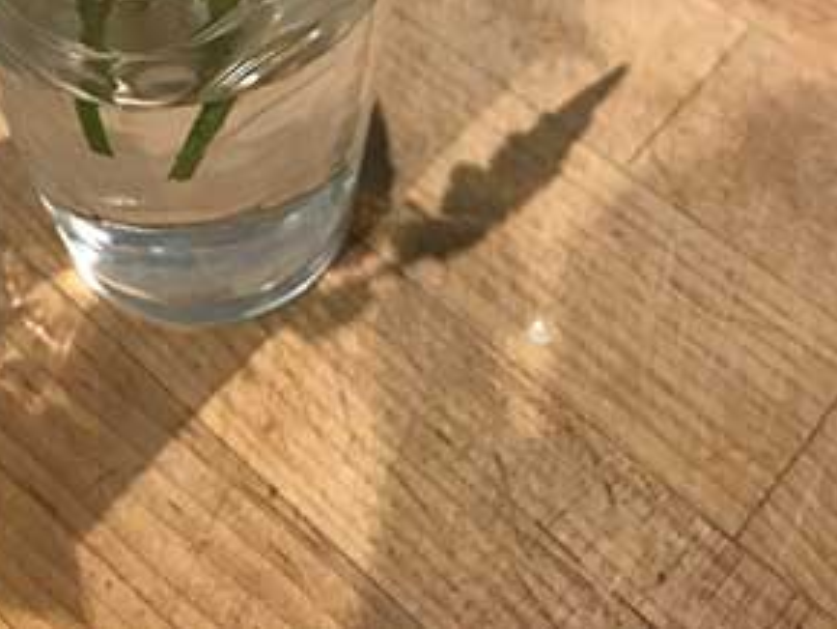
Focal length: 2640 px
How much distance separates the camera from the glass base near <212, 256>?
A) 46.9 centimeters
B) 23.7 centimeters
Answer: A
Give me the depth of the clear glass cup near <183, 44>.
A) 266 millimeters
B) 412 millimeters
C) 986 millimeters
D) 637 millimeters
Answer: B
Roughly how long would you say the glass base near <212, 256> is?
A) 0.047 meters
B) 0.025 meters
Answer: A
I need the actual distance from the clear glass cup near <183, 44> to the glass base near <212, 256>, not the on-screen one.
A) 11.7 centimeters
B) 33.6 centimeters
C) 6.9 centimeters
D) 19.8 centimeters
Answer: C
